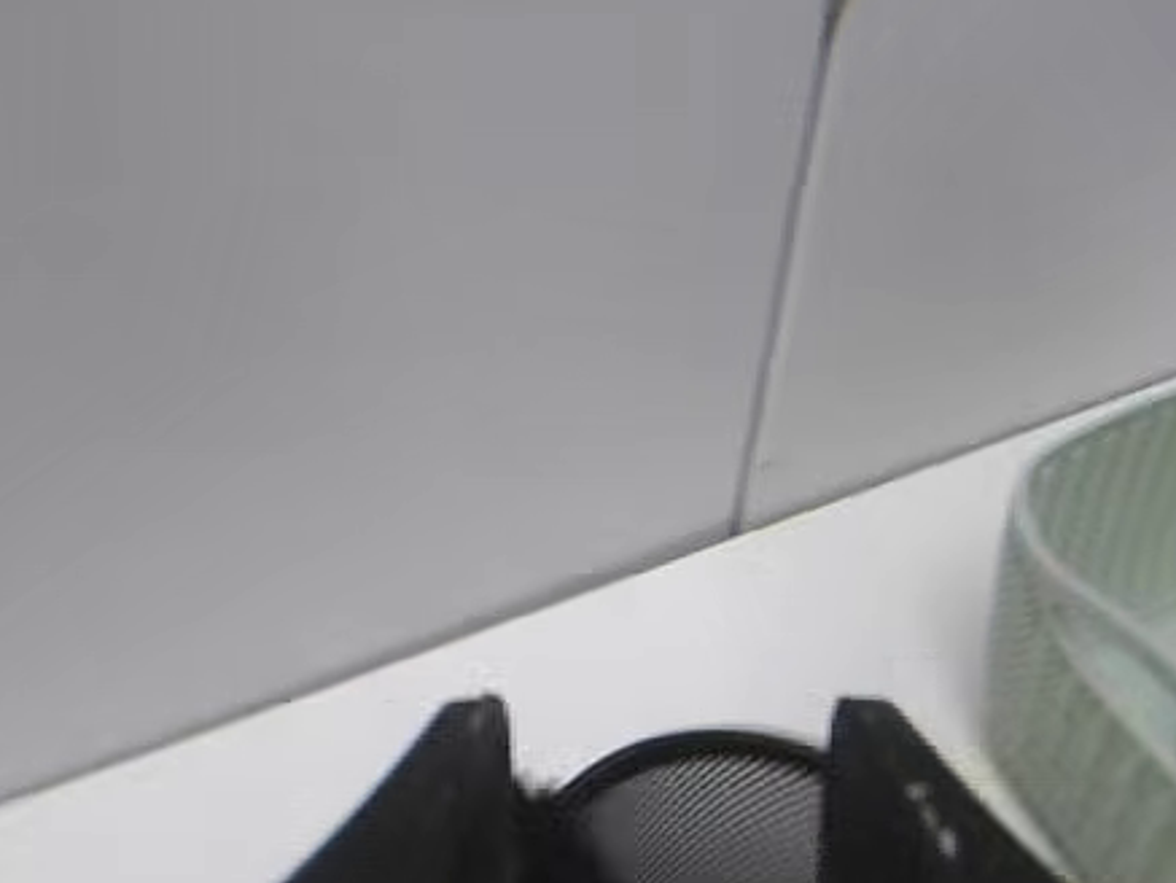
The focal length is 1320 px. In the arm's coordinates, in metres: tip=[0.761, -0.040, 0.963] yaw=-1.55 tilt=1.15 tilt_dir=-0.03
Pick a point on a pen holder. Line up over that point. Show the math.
Pen holder: pixel (690, 852)
Going straight down, the gripper lands: below the image
Gap right in the image: about 0.017 m
Gap up in the image: about 0.055 m
Image right, in the arm's axes = (cos(yaw), sin(yaw)) = (cos(-1.55), sin(-1.55)) = (0.021, -1.000)
Image up, in the arm's axes = (-sin(yaw), cos(yaw)) = (1.000, 0.021)
Move = gap right * image right + gap up * image up = 0.017 * (0.021, -1.000) + 0.055 * (1.000, 0.021) = (0.055, -0.016) m
Goal = tip + move = (0.761, -0.040) + (0.055, -0.016) = (0.816, -0.056) m
Length of the move = sqrt(0.055^2 + (-0.016)^2) = 0.057 m
Lined up already (within 0.02 m)? 0.057 >= 0.02, so no
